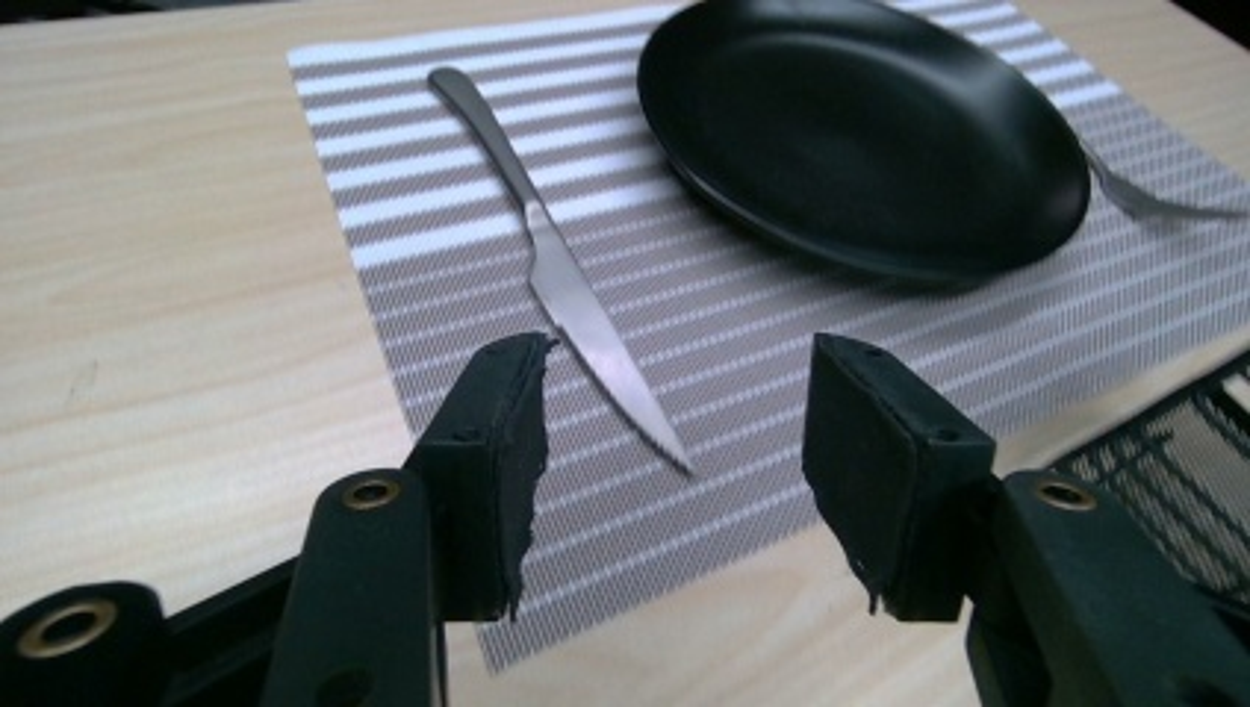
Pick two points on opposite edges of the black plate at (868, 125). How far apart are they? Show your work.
Physical size ≈ 20.5 cm
Edges: (641, 66), (1086, 203)
Size in pixels = √((1086 − 641)² + (203 − 66)²) = 466 px
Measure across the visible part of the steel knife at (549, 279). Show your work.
Physical size ≈ 2.1 cm
Edges: (530, 290), (577, 264)
Size in pixels = √((577 − 530)² + (290 − 264)²) = 54 px
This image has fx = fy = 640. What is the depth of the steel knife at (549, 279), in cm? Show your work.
Depth = focal length × physical size / size in pixels = 640 × 2.1 / 54 = 24.9 cm
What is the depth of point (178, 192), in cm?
25.2
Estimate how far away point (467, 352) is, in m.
0.226
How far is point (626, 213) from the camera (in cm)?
27.5
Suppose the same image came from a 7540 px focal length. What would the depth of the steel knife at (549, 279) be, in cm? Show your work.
Depth = focal length × physical size / size in pixels = 7540 × 2.1 / 54 = 293.2 cm
